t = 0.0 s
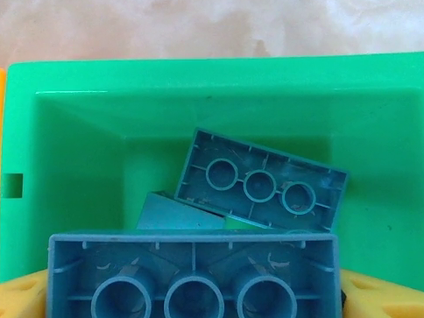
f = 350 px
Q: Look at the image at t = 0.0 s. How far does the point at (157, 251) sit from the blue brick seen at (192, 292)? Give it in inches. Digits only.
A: 0.5
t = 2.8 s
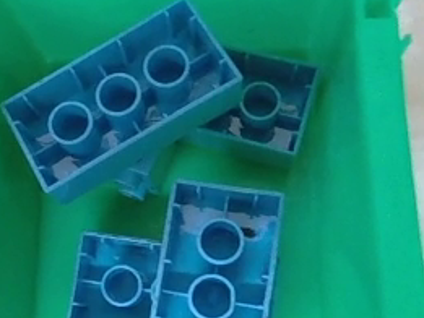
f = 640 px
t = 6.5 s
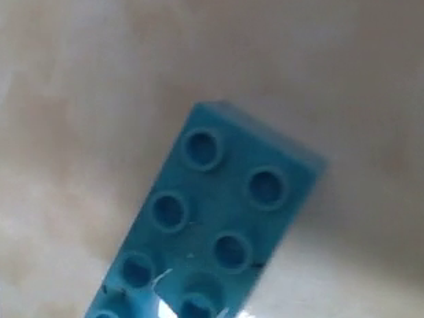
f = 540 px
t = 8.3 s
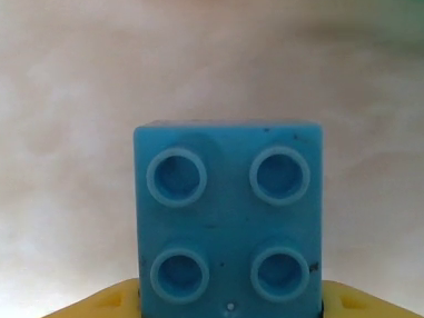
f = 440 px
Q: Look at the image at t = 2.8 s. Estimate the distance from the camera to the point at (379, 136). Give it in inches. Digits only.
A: 6.1
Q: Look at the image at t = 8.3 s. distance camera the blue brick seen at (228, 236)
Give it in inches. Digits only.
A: 2.9
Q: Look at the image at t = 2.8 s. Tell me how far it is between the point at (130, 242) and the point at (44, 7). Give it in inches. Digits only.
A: 3.1
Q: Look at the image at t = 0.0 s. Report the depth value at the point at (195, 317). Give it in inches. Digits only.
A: 3.0
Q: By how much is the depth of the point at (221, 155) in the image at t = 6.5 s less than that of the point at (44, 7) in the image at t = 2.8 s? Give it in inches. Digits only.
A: 3.2
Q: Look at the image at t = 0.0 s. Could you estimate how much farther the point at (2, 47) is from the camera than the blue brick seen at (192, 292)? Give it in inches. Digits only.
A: 3.9
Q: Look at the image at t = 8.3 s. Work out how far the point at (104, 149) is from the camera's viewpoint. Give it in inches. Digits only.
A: 5.0
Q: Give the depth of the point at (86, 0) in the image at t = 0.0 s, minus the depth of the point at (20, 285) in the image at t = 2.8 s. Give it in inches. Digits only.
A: -1.1
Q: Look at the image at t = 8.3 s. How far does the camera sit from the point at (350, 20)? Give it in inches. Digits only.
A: 5.1
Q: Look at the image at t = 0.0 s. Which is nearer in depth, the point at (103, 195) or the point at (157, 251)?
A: point at (157, 251)
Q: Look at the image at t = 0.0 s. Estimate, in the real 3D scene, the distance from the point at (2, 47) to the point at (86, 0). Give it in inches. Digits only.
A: 2.1
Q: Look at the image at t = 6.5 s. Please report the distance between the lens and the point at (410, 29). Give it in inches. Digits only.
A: 4.8
